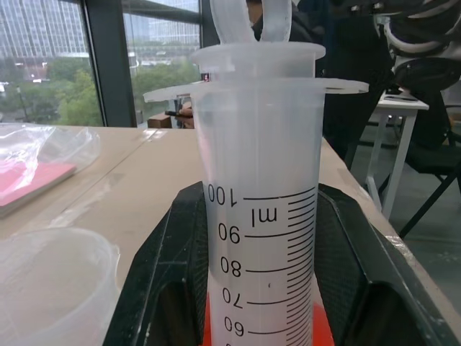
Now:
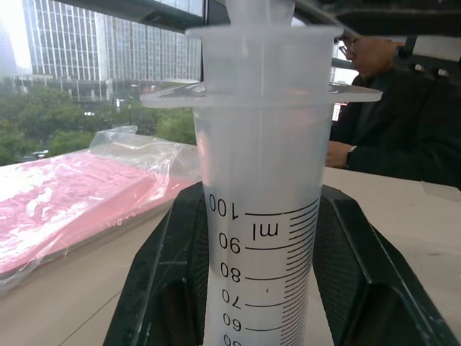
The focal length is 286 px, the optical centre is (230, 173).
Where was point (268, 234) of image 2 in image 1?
moved
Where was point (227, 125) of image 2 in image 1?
moved
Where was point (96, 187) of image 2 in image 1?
out of view
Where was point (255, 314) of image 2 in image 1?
moved
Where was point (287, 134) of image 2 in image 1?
moved
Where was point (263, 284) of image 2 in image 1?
moved
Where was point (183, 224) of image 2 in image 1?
on the gripper
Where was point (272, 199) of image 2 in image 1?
moved
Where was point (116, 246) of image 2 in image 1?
out of view
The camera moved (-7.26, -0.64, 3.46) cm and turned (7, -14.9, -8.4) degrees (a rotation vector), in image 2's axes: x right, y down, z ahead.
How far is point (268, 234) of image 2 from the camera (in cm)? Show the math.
In image 1: it moved, so can't triangulate
Depth by eye: about 7.3 cm
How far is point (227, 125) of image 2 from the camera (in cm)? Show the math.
In image 1: it moved, so can't triangulate
Depth by eye: about 6.8 cm
